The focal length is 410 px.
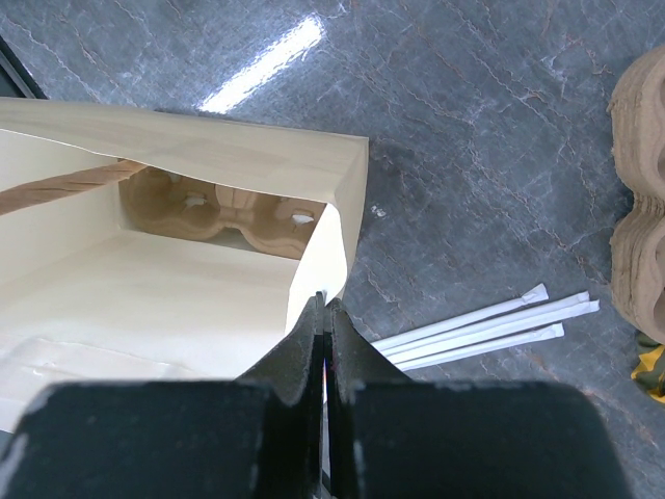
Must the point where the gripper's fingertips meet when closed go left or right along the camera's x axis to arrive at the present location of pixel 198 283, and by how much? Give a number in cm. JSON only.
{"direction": "left", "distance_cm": 10.7}

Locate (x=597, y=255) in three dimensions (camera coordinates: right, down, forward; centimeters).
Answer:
(24.3, 0.4, 36.6)

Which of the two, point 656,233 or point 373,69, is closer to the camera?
point 656,233

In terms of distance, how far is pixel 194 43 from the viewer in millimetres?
363

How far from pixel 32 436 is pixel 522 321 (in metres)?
0.42

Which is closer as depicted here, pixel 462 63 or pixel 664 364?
pixel 462 63

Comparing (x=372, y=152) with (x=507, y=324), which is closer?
(x=372, y=152)

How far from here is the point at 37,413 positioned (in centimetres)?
3.3

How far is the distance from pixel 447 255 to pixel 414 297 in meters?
0.05

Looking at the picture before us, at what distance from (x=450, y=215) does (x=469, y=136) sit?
0.07m

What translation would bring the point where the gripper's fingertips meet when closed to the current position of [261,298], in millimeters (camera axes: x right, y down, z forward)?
(-53, 18, 174)

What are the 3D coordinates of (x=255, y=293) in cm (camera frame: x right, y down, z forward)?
(-6.1, 3.5, 33.1)

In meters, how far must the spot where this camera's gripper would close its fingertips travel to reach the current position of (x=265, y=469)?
0.11

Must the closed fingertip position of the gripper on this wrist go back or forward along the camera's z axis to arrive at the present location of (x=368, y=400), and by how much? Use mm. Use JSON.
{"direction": "back", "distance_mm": 114}

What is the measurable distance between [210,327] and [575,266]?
12.76 inches

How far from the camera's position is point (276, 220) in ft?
1.26

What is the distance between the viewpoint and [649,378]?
36.9 centimetres

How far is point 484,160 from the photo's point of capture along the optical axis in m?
0.36

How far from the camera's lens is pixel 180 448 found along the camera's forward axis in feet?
0.10

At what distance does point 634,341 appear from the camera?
38.5 cm

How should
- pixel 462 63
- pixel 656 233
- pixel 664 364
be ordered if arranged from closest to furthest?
pixel 656 233 → pixel 462 63 → pixel 664 364

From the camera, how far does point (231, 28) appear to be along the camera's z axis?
355 millimetres

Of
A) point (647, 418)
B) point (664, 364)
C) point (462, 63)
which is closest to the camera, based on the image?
point (462, 63)

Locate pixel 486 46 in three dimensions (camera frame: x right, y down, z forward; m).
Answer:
(0.128, -0.167, 0.330)

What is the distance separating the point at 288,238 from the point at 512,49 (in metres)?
0.25

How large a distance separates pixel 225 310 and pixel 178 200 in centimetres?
14.8

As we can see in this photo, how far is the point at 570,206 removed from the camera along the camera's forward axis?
14.06 inches
